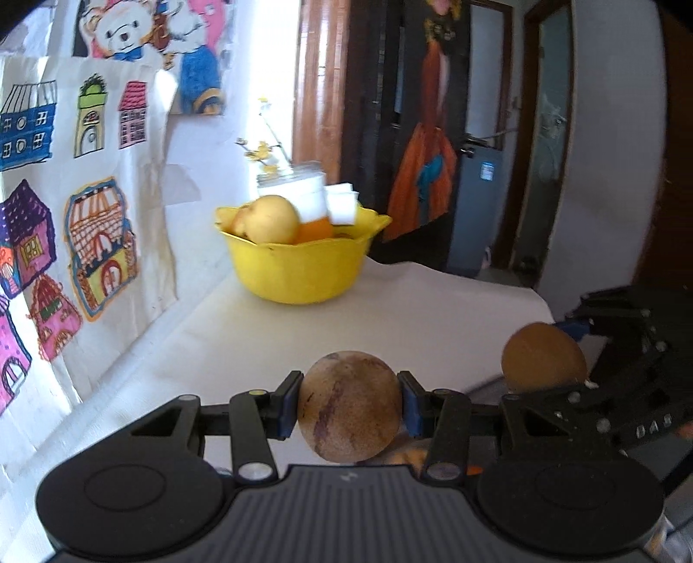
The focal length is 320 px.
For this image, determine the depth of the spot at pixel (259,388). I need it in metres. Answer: 0.27 meters
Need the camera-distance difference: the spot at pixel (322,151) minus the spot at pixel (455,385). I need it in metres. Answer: 0.15 meters
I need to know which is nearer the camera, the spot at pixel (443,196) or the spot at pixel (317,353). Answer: The spot at pixel (317,353)
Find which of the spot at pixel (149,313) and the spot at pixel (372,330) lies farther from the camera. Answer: The spot at pixel (372,330)
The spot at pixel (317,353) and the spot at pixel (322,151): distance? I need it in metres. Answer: 0.30 meters
